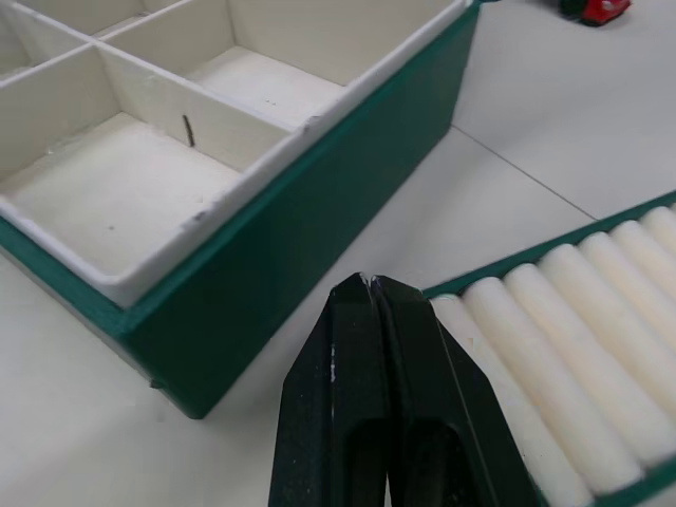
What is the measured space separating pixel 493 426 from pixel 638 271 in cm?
11.1

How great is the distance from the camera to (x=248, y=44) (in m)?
0.230

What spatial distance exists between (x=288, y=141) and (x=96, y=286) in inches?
2.10

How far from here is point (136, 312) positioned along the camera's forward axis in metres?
0.081

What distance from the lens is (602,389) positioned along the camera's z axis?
11.4 cm

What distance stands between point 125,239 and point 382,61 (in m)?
0.111

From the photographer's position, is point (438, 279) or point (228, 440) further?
point (438, 279)

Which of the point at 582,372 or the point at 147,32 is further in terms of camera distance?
the point at 147,32

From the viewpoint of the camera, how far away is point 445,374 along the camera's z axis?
0.204 ft

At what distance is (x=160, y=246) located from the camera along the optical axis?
8.1 cm

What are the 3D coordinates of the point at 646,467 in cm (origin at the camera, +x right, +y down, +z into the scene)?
(7.5, 5.1, 9.9)

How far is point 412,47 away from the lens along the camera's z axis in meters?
0.135

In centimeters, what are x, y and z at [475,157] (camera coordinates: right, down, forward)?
(6.5, -4.5, 19.2)

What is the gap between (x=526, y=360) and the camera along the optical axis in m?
0.118

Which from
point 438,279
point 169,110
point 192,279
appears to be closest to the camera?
point 192,279

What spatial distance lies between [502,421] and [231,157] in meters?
0.146

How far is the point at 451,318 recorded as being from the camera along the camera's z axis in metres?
0.120

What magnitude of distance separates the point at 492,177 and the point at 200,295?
0.144m

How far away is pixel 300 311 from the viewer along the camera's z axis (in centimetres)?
14.5

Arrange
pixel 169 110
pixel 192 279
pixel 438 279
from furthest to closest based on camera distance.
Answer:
pixel 169 110, pixel 438 279, pixel 192 279

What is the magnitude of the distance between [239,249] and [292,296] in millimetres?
43

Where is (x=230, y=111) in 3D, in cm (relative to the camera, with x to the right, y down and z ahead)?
(-4.0, -5.3, 15.3)

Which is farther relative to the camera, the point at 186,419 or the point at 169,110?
the point at 169,110
